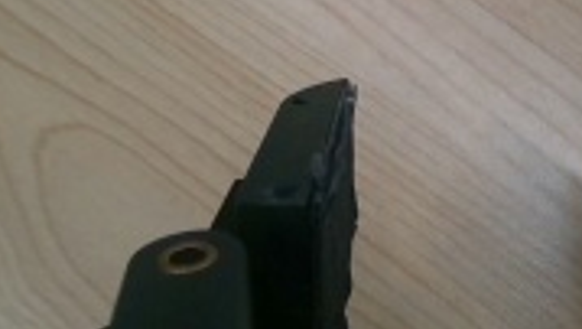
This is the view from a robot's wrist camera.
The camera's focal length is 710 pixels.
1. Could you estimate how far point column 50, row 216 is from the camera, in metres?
Maybe 0.148m.
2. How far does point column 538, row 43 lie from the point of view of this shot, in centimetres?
Looks like 12.9cm.
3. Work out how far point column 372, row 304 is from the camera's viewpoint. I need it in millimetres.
I'd estimate 124mm.
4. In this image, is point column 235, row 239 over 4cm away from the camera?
yes
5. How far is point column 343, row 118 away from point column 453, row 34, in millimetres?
Somewhere around 53mm.
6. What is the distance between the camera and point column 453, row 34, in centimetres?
I'd estimate 13.4cm.
